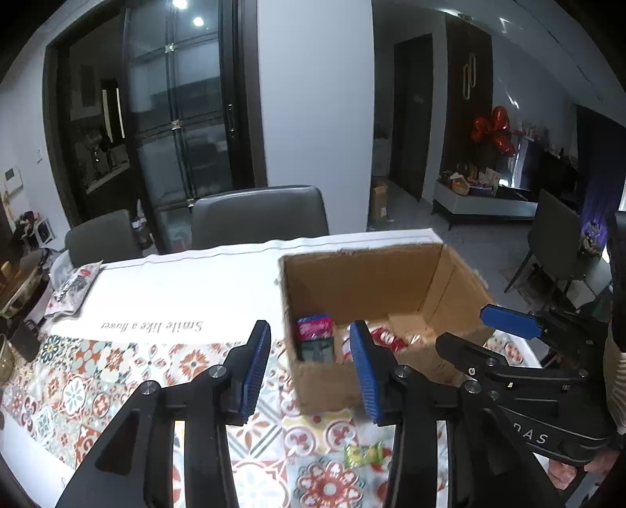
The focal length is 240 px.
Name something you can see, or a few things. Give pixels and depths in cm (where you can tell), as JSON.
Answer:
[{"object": "small green-yellow candy", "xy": [363, 455], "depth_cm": 21.0}, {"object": "printed pouch", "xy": [72, 289]}, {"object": "open cardboard box", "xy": [360, 289], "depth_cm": 32.9}, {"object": "red packet", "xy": [385, 340]}, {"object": "pink packet", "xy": [314, 326], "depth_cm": 33.2}, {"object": "dark green packet", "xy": [317, 349], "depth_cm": 30.3}]

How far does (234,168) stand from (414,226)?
167.4 centimetres

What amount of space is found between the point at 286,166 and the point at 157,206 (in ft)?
2.906

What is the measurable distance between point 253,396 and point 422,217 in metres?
2.549

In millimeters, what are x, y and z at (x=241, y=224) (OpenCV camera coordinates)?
(-180, -108, 608)

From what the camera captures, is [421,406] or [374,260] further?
[374,260]

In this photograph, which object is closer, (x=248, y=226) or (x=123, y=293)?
(x=123, y=293)

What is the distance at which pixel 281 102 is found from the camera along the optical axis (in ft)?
3.222

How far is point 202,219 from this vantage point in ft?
1.946

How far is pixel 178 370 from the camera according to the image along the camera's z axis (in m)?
0.313

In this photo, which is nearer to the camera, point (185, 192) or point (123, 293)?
point (123, 293)

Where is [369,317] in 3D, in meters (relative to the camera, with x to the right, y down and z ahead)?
(0.094, 0.082, 0.371)

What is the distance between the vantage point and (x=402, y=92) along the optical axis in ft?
7.880

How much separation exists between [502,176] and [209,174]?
9.810 feet

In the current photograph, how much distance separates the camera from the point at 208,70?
2.886ft

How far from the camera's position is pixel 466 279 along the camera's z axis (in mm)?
260

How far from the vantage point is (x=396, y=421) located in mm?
65

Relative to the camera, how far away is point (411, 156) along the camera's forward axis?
2.609 m
